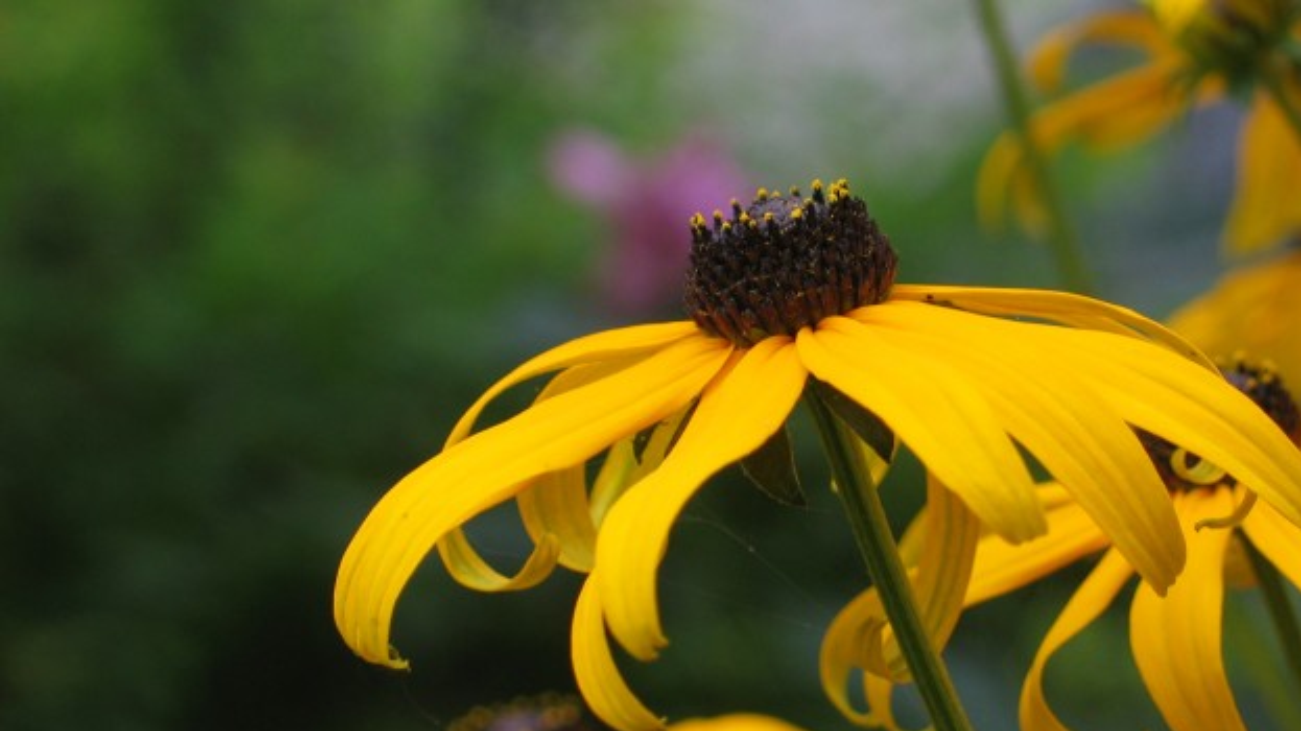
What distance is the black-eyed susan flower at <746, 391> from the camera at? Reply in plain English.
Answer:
The z-distance from the camera to the black-eyed susan flower at <746, 391> is 9.5 in.
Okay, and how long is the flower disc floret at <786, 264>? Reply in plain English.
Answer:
Along its longest axis, the flower disc floret at <786, 264> measures 0.7 in.
